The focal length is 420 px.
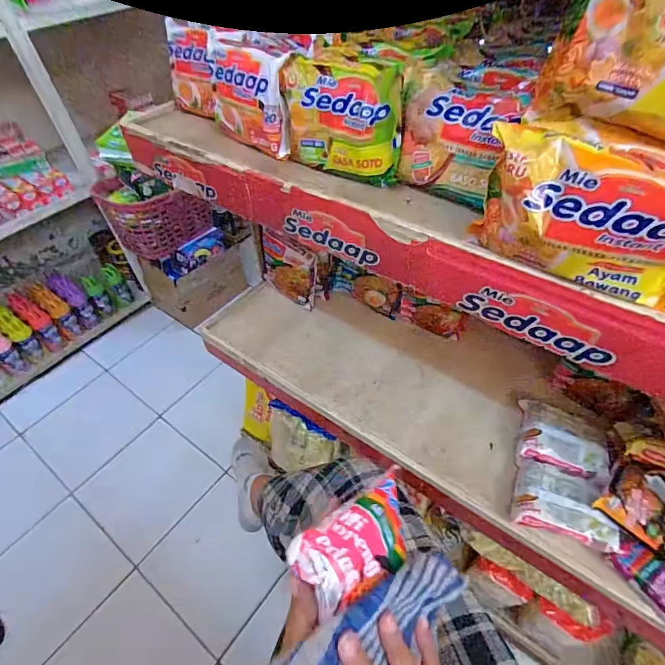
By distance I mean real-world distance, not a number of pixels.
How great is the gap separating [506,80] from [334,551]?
405mm

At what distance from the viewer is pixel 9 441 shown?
1279 mm

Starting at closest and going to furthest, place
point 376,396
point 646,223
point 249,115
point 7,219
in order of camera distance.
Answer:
point 646,223, point 249,115, point 376,396, point 7,219

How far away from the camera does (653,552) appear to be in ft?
1.676

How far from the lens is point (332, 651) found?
0.243m

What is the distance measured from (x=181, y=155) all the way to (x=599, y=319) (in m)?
0.471

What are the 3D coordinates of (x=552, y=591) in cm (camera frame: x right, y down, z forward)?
(37.5, 44.2, 70.9)

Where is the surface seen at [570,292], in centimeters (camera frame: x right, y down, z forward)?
(17.5, -3.0, 30.6)

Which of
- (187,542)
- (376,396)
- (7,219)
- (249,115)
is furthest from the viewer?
(7,219)

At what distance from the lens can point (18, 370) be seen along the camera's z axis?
138.4 centimetres

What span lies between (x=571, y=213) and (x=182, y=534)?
3.716 ft

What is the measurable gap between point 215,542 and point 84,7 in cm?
159.5

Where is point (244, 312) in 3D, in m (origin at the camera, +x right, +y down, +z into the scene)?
(-0.185, -0.042, 0.875)

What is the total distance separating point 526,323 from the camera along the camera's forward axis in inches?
13.52

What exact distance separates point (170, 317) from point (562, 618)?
1454mm

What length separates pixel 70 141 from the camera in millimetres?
1228

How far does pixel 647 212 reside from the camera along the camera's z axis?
239 millimetres

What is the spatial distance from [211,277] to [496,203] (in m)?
1.330

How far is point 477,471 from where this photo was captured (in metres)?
0.627

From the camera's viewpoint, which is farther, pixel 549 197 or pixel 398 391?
pixel 398 391

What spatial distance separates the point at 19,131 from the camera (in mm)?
1413

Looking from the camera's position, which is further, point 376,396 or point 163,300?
point 163,300

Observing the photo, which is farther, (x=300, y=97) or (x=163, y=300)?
(x=163, y=300)
